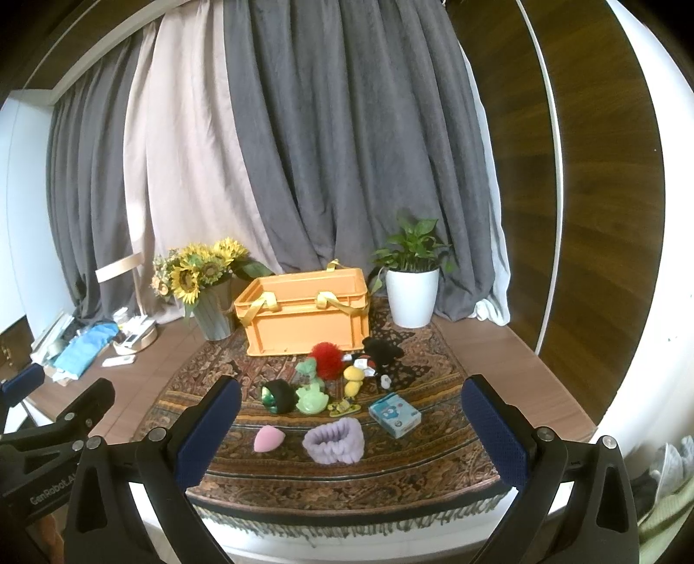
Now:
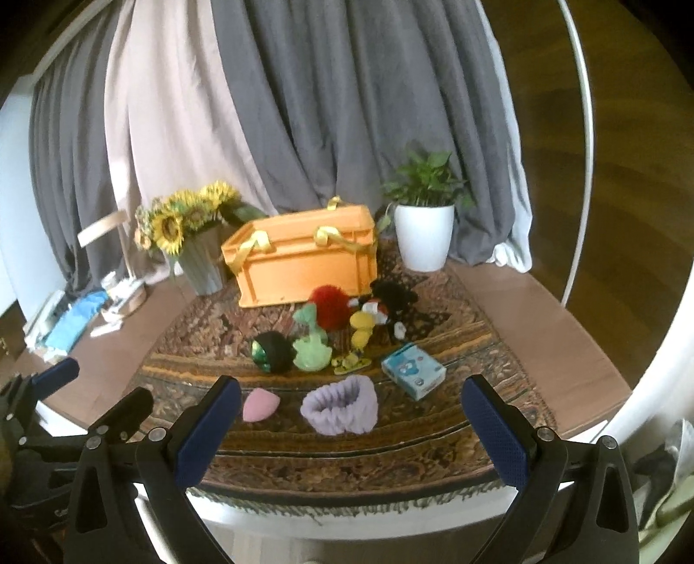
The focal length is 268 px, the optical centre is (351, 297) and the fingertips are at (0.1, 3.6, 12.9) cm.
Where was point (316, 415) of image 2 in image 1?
[315, 447]
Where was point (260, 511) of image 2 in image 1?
[260, 532]
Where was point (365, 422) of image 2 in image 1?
[353, 453]
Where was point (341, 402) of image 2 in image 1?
[334, 437]
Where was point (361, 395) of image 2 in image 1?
[351, 432]
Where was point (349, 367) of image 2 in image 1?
[342, 411]
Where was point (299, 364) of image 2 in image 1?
[300, 408]
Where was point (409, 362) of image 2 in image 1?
[391, 408]
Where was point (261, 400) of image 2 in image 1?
[269, 435]
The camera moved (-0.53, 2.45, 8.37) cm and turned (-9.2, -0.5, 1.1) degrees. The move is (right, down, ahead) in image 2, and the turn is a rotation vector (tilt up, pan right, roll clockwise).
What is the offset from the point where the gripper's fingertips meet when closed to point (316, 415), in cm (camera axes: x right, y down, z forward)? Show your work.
In image 1: (315, 447)
Lens distortion: too large to triangulate
Depth by eye ≈ 26.4 cm
Right of the camera ≈ -3.7 cm
Down from the camera ≈ 12.5 cm
From the fingertips = (right, down, depth) − fingertips = (-3.7, 12.5, 26.4) − (0.1, 3.6, 12.9) = (-3.8, 8.9, 13.5) cm
If I closed now, would that point be between the fingertips? no
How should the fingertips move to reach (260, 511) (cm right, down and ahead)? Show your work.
In image 1: (260, 532)
Lens distortion: too large to triangulate
Depth by eye ≈ 20.3 cm
Right of the camera ≈ -9.6 cm
Down from the camera ≈ 22.5 cm
From the fingertips = (right, down, depth) − fingertips = (-9.6, 22.5, 20.3) − (0.1, 3.6, 12.9) = (-9.7, 18.9, 7.4) cm
If I closed now, would that point be between the fingertips? no
